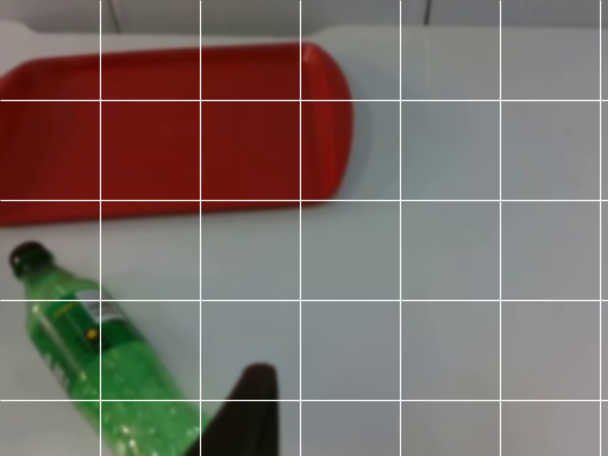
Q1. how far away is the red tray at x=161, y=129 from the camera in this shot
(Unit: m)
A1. about 0.600 m

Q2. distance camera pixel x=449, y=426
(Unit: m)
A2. about 0.392 m

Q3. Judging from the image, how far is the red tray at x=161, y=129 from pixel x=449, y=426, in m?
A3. about 0.401 m

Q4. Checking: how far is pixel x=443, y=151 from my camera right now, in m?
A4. about 0.566 m

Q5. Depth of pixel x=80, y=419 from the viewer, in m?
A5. about 0.407 m

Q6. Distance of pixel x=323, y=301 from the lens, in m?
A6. about 0.459 m

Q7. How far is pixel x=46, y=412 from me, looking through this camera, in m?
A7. about 0.411 m

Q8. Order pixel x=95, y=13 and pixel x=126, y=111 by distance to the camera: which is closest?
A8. pixel x=126, y=111

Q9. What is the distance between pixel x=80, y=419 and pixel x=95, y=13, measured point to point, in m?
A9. about 0.538 m

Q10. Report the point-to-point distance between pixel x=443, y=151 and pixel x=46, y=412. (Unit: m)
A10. about 0.410 m

